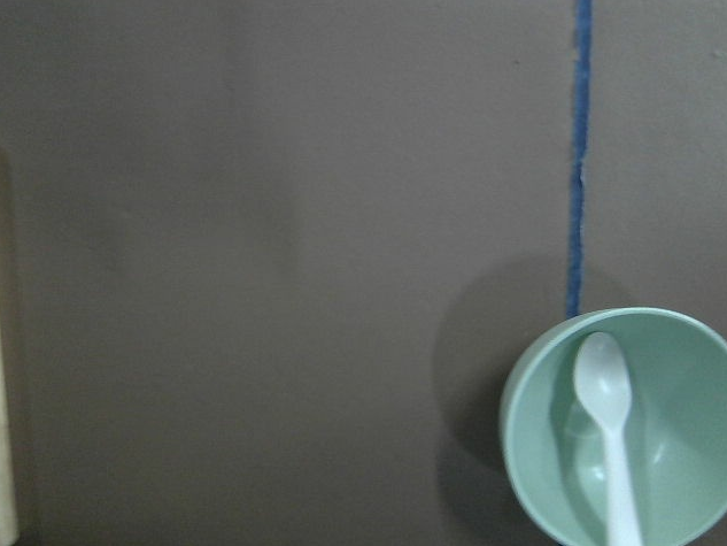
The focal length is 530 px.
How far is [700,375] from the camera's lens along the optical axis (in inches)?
12.33

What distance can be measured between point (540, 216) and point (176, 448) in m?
0.265

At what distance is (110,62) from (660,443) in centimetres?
39.6

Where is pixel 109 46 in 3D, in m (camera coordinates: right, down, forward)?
(-0.145, -0.130, 0.306)

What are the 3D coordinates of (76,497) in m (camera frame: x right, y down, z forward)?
(-0.176, 0.137, 0.325)

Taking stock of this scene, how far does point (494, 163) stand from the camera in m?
0.323

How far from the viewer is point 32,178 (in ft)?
1.013

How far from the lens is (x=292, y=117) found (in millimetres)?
315

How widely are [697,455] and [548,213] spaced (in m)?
0.170

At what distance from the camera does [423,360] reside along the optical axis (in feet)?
1.086

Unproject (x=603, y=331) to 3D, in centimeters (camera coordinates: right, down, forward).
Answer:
(14.3, 3.5, 31.8)

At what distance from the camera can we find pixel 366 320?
327 mm

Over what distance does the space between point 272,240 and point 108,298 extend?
0.103 metres

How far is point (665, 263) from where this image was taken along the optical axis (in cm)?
33.3

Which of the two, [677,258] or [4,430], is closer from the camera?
[4,430]

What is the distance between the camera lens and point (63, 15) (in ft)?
0.997

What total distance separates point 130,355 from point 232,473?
0.095 metres

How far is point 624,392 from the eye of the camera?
323mm

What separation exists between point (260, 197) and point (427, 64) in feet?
0.413

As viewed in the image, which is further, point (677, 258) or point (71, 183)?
point (677, 258)
